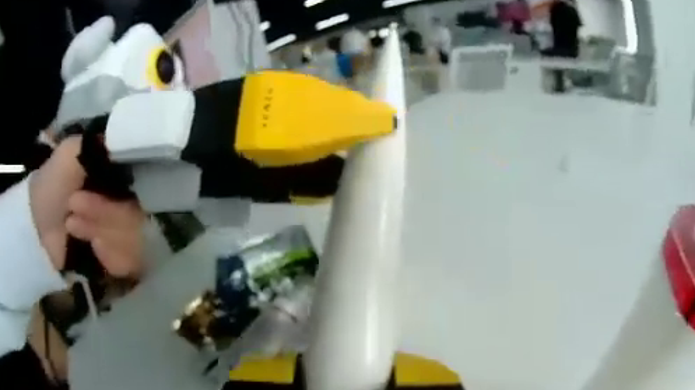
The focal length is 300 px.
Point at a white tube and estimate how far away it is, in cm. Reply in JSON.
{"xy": [350, 352], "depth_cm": 8.3}
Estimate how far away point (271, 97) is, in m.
0.08
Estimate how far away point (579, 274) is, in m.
0.17
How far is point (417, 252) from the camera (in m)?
0.26
